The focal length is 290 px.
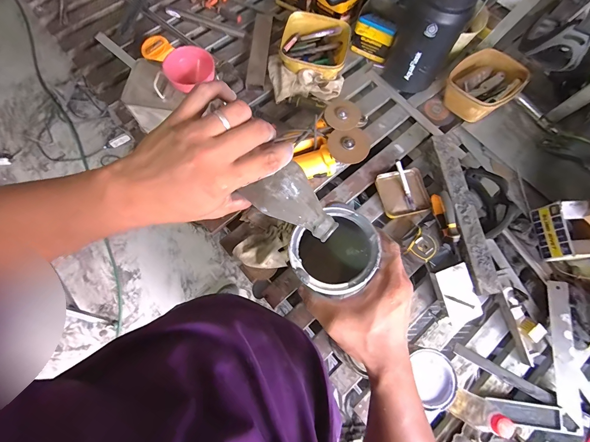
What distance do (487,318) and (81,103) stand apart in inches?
88.14

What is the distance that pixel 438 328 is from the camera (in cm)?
64.6

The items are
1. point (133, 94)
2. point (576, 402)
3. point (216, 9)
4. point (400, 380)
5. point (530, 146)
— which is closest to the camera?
point (400, 380)

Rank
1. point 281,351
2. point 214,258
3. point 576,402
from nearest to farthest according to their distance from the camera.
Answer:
1. point 281,351
2. point 576,402
3. point 214,258

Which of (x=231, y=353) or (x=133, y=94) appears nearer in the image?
(x=231, y=353)

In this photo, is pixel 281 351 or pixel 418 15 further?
pixel 418 15

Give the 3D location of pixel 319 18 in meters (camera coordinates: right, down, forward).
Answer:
(0.065, -0.540, 0.783)

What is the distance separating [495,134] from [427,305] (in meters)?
0.505

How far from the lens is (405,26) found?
71.9 centimetres

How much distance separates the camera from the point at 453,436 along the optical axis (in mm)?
584

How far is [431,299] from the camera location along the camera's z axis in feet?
2.157

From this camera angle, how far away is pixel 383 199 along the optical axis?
73.8cm

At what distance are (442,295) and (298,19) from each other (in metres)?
0.775

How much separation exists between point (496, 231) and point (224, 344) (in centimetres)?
63.3

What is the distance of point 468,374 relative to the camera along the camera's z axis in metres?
0.628

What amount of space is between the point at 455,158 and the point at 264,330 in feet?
2.024

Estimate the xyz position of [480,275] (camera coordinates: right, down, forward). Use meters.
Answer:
(0.407, 0.120, 0.643)

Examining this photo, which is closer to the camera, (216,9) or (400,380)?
(400,380)

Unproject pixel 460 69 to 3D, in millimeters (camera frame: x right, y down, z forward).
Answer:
(441, -402, 780)

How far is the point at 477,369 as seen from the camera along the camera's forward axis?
632mm

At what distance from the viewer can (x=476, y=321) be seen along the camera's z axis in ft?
2.211

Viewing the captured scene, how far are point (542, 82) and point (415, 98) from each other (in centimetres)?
41.3

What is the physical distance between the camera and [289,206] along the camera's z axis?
30.1cm
